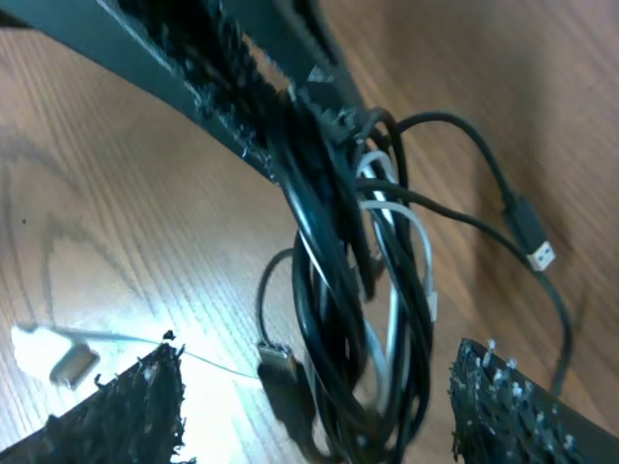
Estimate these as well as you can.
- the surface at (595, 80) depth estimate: 30.4cm.
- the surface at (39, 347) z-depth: 31.7cm.
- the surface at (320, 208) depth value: 9.5cm.
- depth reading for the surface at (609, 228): 28.1cm.
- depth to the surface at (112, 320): 31.3cm.
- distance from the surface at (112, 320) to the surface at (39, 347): 6.2cm.
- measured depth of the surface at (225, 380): 29.3cm.
